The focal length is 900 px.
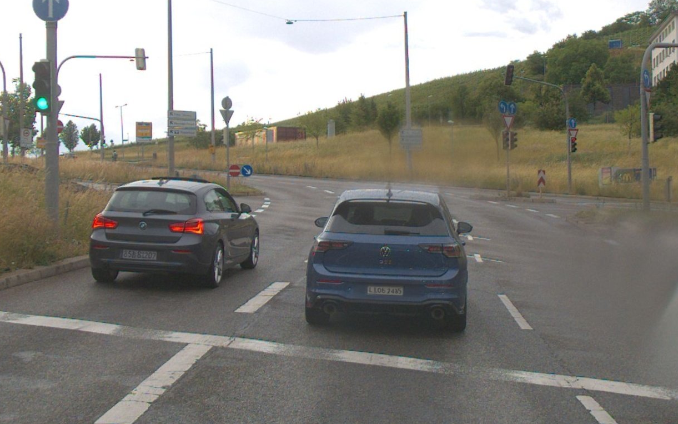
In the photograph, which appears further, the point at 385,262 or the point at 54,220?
the point at 54,220

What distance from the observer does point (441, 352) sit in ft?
28.3

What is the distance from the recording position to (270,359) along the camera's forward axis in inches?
310

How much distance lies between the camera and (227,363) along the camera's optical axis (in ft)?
25.2

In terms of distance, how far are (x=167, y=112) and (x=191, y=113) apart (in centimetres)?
176

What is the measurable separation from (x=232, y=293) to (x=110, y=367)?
4671mm

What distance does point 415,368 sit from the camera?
25.4 ft

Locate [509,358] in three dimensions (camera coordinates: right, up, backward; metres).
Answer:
(1.55, -1.27, -8.20)

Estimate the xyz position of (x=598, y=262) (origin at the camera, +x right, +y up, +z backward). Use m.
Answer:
(5.10, -0.94, -17.53)

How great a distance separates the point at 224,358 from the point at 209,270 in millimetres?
4250

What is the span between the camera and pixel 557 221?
27.9 meters

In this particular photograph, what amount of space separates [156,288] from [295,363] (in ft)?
14.1

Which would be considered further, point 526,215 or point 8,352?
point 526,215

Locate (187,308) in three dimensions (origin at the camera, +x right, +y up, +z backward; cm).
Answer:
(-179, -109, -1072)

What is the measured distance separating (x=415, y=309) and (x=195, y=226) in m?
4.14

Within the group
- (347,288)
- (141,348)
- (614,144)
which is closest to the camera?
(141,348)

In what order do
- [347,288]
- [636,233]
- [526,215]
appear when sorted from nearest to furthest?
[347,288] < [636,233] < [526,215]

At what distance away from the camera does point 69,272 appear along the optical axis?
13618mm

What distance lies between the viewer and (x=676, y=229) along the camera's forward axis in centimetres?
2214

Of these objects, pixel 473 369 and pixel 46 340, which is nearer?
pixel 473 369

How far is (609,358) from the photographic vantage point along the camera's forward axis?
8.33 metres

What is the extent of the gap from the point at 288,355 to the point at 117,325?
7.47ft

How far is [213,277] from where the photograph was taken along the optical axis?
12283 millimetres
